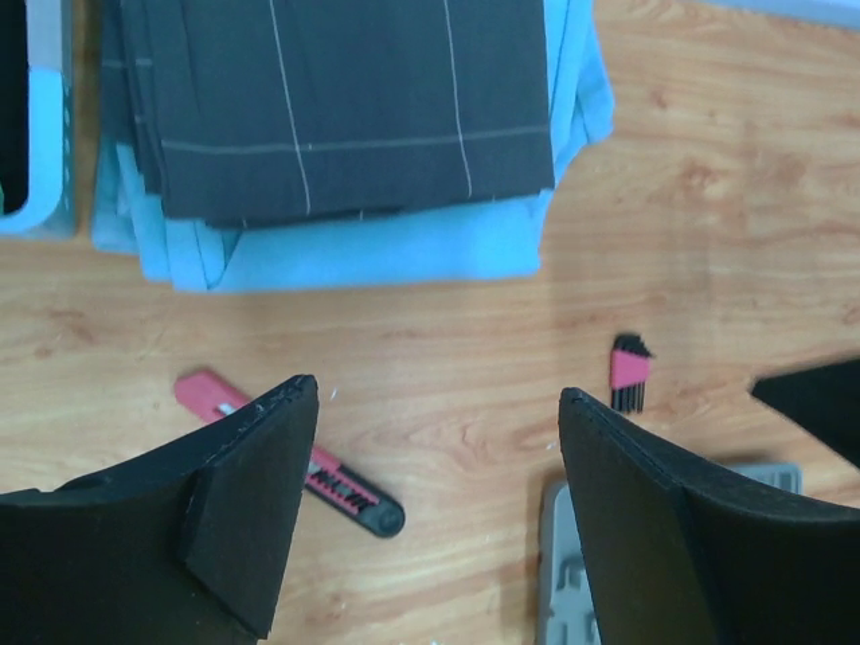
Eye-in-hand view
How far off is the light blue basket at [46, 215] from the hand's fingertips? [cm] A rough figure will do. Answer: 18
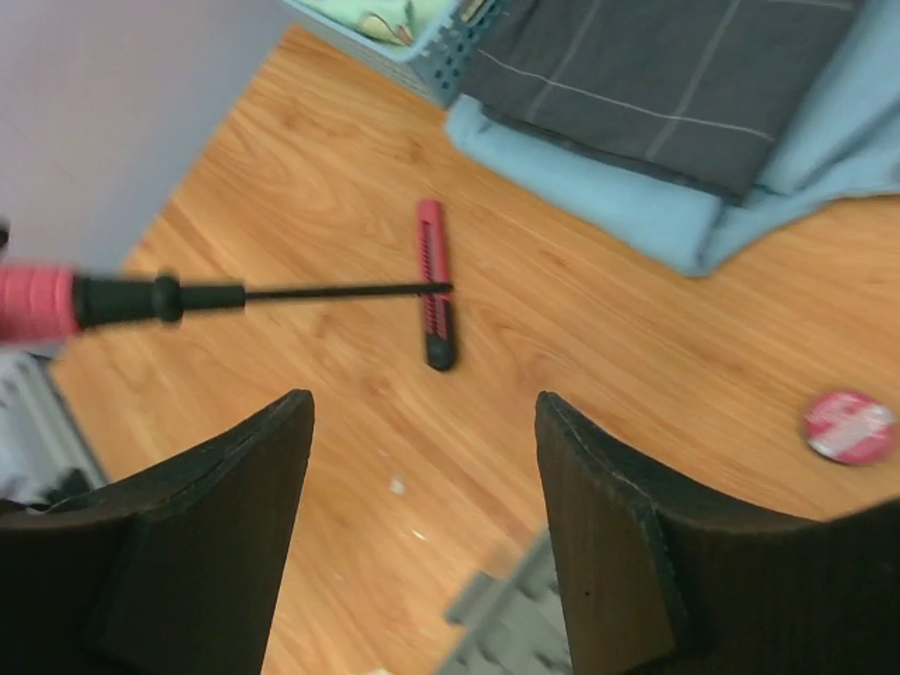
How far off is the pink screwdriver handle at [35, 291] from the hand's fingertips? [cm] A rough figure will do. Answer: 10
